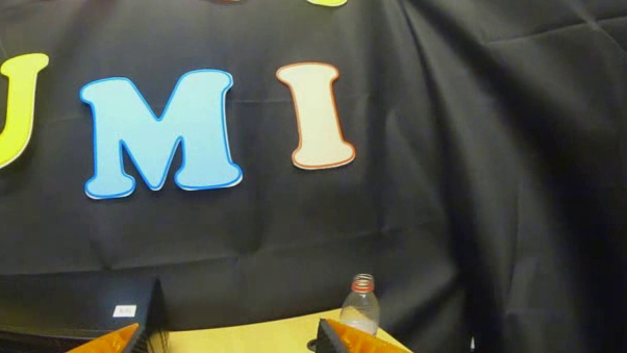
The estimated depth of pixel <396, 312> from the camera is 768 millimeters.
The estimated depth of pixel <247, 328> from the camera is 611 millimeters.
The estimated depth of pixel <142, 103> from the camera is 610 millimeters.
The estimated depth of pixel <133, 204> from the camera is 590 millimeters.
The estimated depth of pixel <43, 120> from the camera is 528 millimeters.
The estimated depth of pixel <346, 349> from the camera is 117 millimeters.
